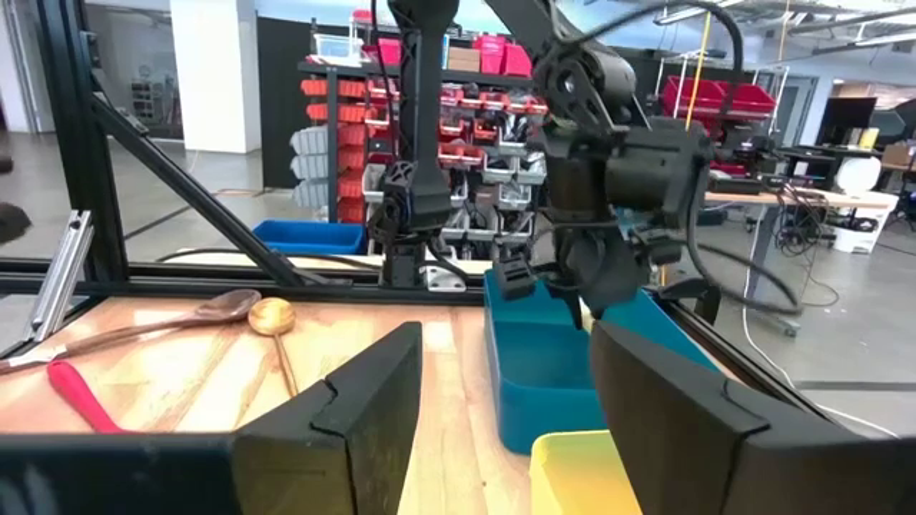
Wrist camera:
> What's the left-right and up-down distance between where the gripper is pointing and the yellow tray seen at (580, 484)? A rough figure will do.
right 7 cm, then down 19 cm
> would 6 cm of forward travel leave the gripper short of the yellow tray
(yes/no)
yes
